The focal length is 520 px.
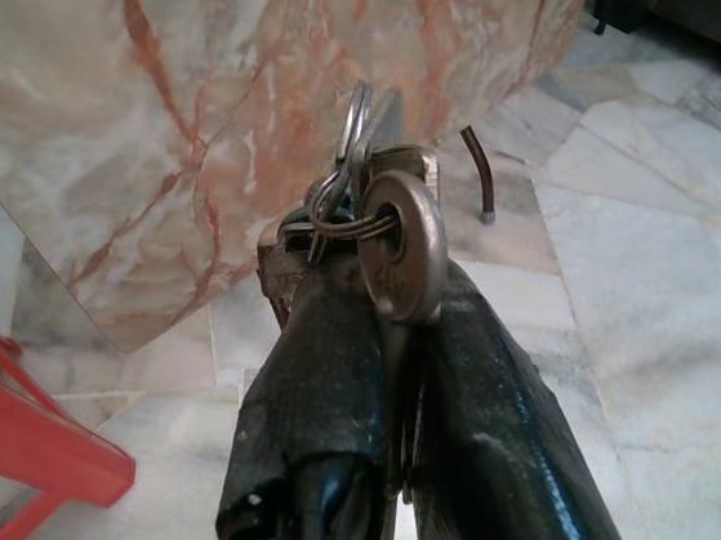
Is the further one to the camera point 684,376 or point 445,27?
point 684,376

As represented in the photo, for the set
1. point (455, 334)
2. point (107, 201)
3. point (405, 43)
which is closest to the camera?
point (455, 334)

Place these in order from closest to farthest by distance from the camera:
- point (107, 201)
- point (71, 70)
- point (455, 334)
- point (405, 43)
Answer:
point (455, 334) < point (71, 70) < point (107, 201) < point (405, 43)

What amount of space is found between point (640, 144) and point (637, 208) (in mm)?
204

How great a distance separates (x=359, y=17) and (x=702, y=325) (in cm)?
82.1

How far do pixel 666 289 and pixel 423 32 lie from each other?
0.69m

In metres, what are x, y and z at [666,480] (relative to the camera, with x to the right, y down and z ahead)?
(0.452, 0.311, 0.784)

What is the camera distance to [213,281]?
1.962 ft

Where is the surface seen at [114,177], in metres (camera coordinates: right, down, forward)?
(-0.200, -0.075, 0.417)

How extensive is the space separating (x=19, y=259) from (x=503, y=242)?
35.19 inches

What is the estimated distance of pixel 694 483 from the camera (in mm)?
784

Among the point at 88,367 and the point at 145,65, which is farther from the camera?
the point at 88,367

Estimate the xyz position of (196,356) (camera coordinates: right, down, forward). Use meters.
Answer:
(-0.267, 0.141, 0.847)

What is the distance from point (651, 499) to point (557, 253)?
0.43m

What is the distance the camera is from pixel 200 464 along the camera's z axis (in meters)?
0.76

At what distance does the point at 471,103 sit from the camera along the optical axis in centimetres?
77.8

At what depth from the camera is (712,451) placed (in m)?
0.81

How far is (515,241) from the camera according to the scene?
3.315 ft

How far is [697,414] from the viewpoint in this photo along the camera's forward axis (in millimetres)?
843

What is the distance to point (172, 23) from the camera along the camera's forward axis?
14.59 inches

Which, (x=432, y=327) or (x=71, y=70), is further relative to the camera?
(x=71, y=70)

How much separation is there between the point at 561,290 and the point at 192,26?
2.578 feet

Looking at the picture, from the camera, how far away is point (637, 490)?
0.77 metres
